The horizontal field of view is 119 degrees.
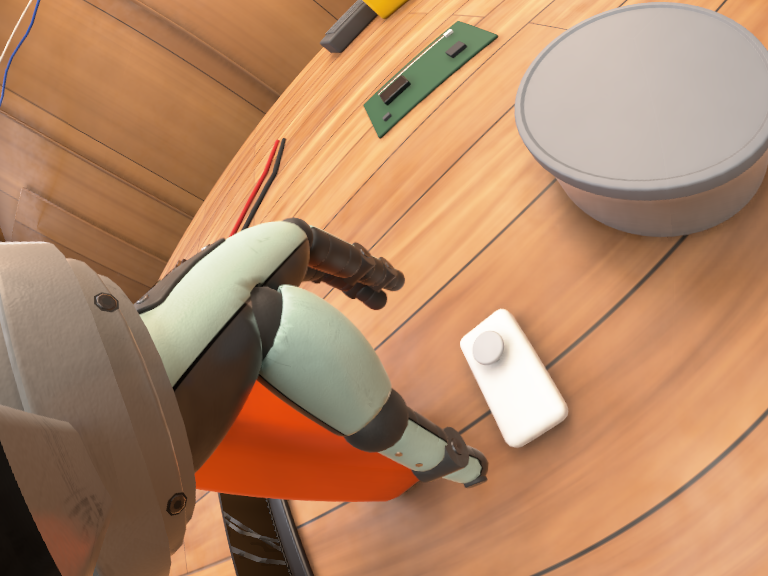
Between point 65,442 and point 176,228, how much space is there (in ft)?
6.148

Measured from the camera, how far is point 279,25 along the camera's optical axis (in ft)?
3.812

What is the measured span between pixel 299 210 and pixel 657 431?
1.627 feet

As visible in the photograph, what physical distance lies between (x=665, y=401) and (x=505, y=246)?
147 millimetres

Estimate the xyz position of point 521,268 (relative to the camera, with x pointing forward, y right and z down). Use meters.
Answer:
(0.230, 0.090, -0.013)

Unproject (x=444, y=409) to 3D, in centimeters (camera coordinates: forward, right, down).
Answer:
(22.8, 3.9, 7.9)

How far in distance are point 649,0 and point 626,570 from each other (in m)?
0.450

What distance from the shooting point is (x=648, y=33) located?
152mm

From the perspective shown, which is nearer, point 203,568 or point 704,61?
point 704,61

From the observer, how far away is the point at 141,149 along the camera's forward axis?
4.222 feet

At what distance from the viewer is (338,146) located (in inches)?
20.51

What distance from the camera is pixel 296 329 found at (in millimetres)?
76

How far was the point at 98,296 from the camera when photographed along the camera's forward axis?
4.1 centimetres

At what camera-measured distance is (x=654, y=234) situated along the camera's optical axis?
167 millimetres

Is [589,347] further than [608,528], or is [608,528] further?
[589,347]

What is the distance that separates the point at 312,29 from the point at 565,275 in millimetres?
1495

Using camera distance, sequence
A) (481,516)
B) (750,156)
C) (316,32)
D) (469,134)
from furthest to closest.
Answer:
(316,32), (469,134), (481,516), (750,156)

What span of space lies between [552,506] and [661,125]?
0.202 metres

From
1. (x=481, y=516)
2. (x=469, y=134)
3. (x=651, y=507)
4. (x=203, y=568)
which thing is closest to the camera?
(x=651, y=507)

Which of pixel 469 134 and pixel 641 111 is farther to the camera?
pixel 469 134

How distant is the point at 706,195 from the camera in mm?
124

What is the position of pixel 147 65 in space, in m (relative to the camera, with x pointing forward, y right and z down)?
(1.074, -0.945, -0.889)

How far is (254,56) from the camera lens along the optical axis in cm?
121.6
